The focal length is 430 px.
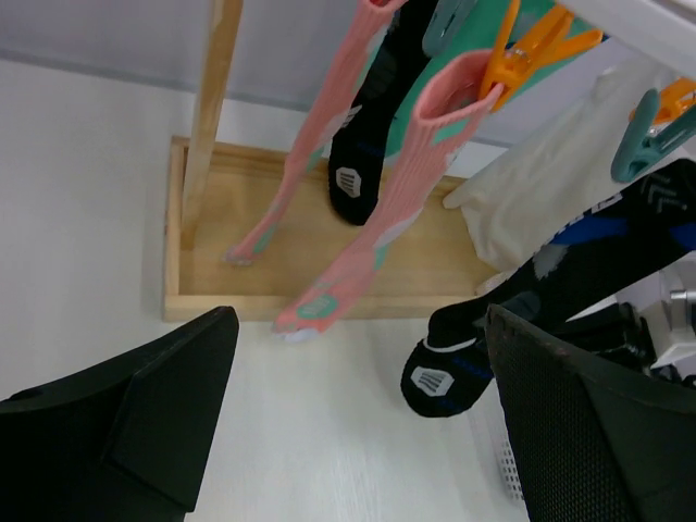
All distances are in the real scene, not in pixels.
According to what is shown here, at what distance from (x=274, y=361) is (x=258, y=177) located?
0.887 ft

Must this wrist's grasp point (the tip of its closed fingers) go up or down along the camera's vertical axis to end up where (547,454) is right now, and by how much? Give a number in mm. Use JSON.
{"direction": "down", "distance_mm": 26}

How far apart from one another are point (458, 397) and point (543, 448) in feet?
1.206

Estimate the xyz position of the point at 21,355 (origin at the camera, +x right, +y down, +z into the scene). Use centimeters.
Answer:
(-33.7, 9.5, 42.5)

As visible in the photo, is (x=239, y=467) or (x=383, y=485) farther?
(x=383, y=485)

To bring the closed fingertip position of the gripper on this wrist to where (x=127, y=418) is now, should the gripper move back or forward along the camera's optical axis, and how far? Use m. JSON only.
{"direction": "back", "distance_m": 0.067}

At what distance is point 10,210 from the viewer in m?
0.479

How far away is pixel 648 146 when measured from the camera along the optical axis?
23.8 cm

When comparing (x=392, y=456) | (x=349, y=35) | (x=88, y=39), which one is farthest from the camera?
(x=88, y=39)

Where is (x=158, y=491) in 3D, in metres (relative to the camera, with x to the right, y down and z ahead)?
(-0.044, 0.052, 0.094)

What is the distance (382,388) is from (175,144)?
416 mm

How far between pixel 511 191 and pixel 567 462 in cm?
65.0

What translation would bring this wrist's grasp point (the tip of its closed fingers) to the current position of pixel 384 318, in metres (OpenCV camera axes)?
(0.043, 0.062, 0.460)

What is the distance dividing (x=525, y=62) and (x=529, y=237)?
0.489m

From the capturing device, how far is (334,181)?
633mm

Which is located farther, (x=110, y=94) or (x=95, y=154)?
(x=110, y=94)

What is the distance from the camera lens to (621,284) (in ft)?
0.955

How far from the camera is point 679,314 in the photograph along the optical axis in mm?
305

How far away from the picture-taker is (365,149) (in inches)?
22.79

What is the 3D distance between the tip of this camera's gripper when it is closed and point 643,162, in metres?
0.208

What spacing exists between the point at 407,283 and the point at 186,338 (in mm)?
556

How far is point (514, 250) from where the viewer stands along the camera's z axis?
677mm

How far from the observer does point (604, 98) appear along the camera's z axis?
0.540m

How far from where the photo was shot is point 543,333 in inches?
4.41

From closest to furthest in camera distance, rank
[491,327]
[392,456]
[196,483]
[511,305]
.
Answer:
[196,483]
[491,327]
[511,305]
[392,456]

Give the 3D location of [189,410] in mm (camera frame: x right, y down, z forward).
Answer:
(-43, 39, 111)

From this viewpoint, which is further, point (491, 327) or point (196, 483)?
point (491, 327)
